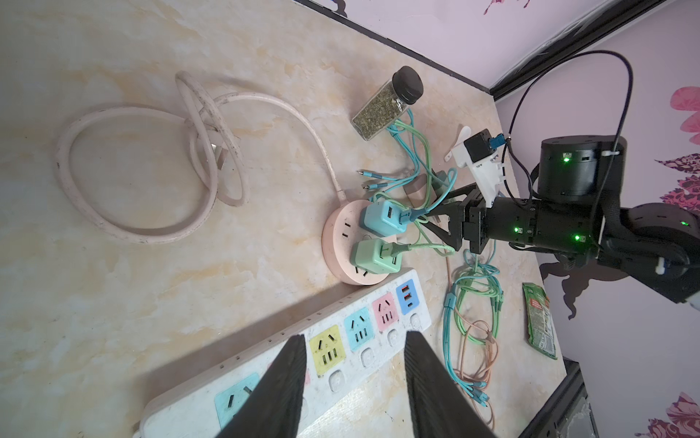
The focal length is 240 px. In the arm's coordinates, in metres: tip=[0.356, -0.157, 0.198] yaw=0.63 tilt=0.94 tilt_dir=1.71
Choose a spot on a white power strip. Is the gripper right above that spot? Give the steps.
White power strip: at (353, 333)
Where the gripper would land: (250, 318)
Offset right in the image ≈ 0.103 m
Offset up in the image ≈ -0.018 m
Image right, in the arm's axes = (cos(yaw), sin(yaw)) = (cos(0.63), sin(0.63)) = (0.808, 0.589)
Image up, in the arm's axes = (-sin(yaw), cos(yaw)) = (-0.589, 0.808)
Move = offset right × image right + offset up × image up = 0.103 × (0.808, 0.589) + (-0.018) × (-0.589, 0.808) = (0.094, 0.046) m
Goal = tip + move = (0.356, -0.157) + (0.094, 0.046) = (0.450, -0.111) m
Distance to move = √(0.094² + 0.046²) = 0.105 m
Lined up (within 0.02 m)? 0.105 ≥ 0.02, so no
